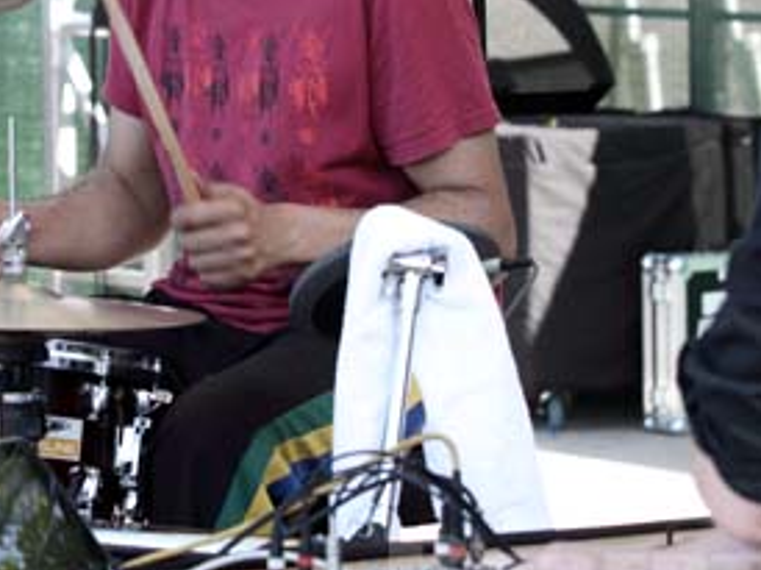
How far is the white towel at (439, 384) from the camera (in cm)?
322.3
